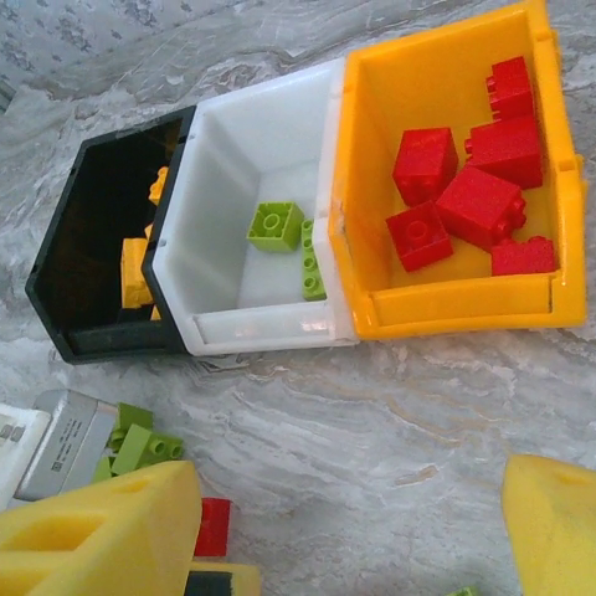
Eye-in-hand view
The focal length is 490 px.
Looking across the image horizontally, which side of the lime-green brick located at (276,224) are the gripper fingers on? right
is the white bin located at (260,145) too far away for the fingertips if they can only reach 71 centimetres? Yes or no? no
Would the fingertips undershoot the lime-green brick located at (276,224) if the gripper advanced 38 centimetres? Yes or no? no
